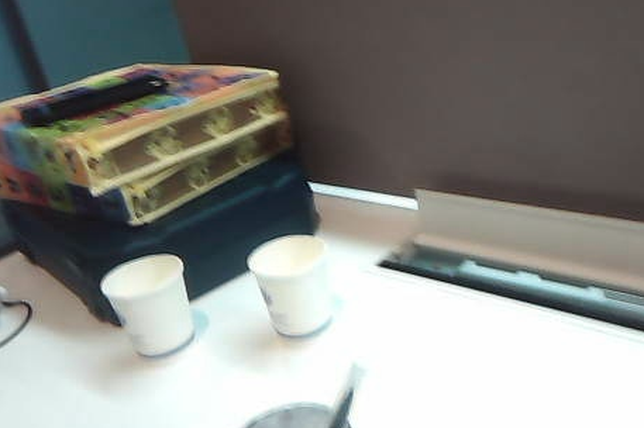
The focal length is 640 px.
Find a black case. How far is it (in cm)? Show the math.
Location: (267, 203)
Edge pixels: (41, 265), (316, 218)
Span in pixels = sqrt((316 - 41)^2 + (265 - 218)^2) = 279 px
Physical span ≈ 34.9 cm
Depth = focal length * physical span / span in pixels = 640 * 34.9 / 279 = 80.1 cm
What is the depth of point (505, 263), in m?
0.699
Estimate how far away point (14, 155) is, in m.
0.759
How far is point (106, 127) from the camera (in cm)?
65.6
